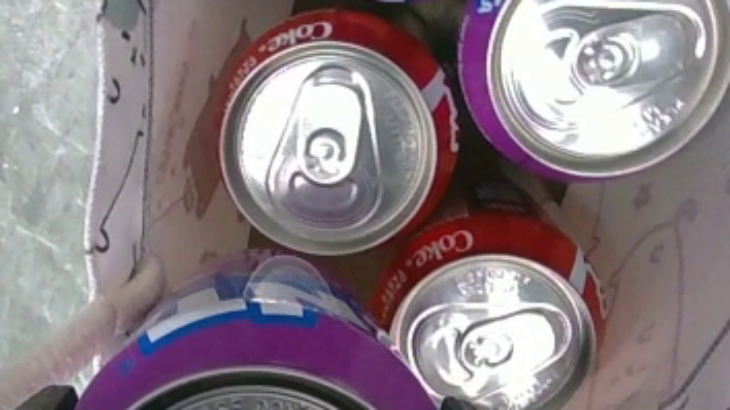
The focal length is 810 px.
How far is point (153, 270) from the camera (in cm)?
20.4
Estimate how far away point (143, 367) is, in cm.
11.9
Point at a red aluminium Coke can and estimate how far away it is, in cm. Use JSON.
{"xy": [341, 120], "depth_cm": 19.6}
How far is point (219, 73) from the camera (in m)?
0.23
